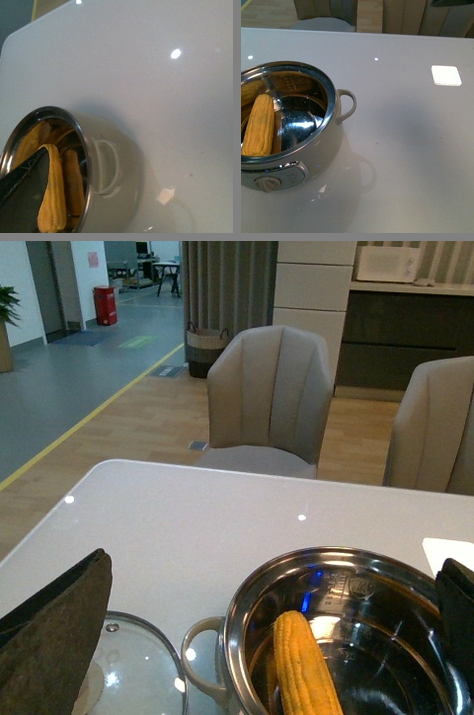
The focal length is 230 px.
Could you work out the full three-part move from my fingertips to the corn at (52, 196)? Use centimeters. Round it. Head 12 centimetres left, 24 centimetres down and 17 centimetres forward.
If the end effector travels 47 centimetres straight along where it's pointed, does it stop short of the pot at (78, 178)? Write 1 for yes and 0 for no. 0
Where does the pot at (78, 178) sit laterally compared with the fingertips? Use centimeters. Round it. 9 centimetres left or so.
